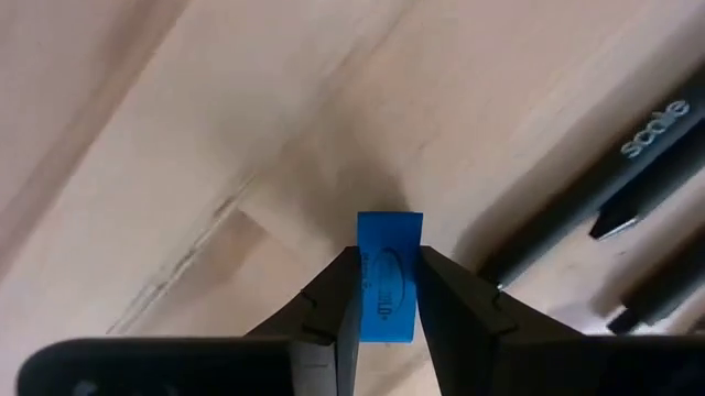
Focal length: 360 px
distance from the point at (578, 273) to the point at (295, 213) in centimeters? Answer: 9.6 centimeters
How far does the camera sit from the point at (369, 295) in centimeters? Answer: 11.2 centimeters
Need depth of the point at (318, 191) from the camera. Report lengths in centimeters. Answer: 11.1 centimeters
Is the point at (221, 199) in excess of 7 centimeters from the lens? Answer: Yep
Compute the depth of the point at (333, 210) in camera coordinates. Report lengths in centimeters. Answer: 11.3 centimeters
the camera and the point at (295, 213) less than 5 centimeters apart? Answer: Nope
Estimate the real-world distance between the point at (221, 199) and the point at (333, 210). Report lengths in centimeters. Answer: 3.5 centimeters
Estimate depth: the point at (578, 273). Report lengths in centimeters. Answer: 12.0 centimeters
